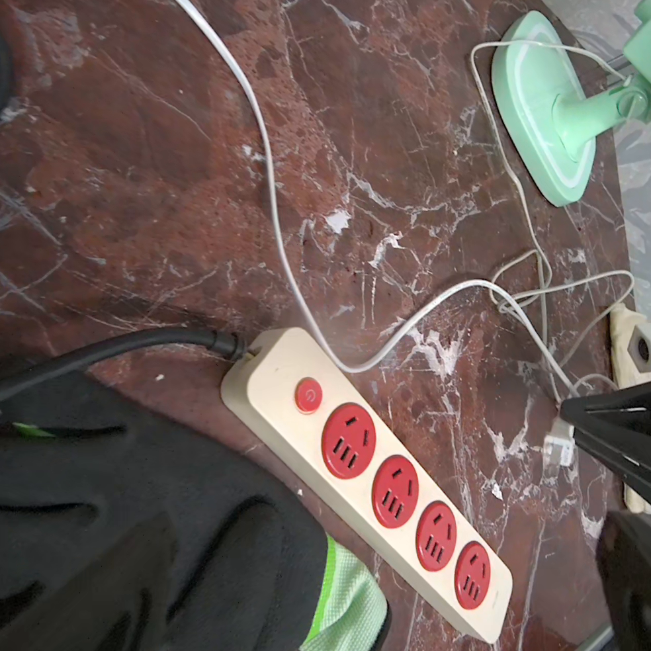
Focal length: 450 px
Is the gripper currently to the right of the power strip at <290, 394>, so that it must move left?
yes
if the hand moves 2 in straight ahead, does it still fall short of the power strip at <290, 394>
yes
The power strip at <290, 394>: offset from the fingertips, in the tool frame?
1.9 in to the left / 2.3 in down / 4.5 in forward
